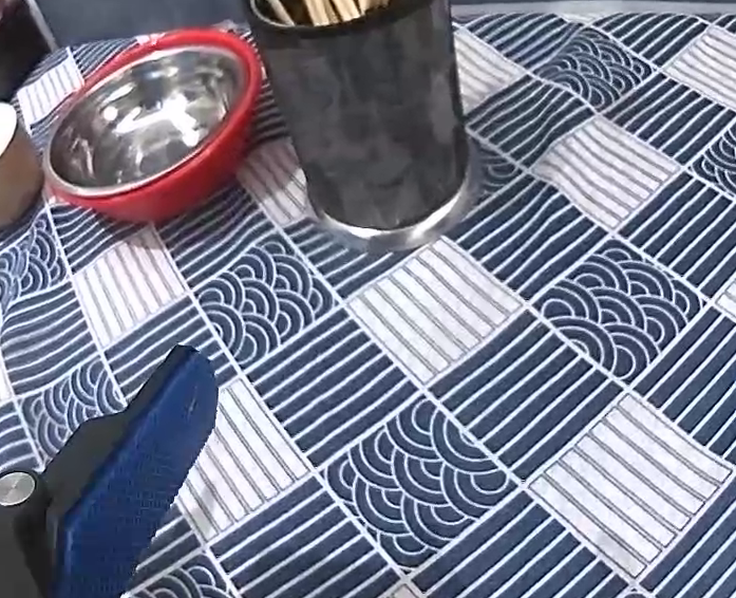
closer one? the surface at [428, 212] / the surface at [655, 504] surface at [655, 504]
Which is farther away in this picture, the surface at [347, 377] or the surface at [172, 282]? surface at [172, 282]
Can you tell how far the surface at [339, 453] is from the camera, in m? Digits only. 0.337
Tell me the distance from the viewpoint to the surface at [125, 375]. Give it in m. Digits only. 0.389
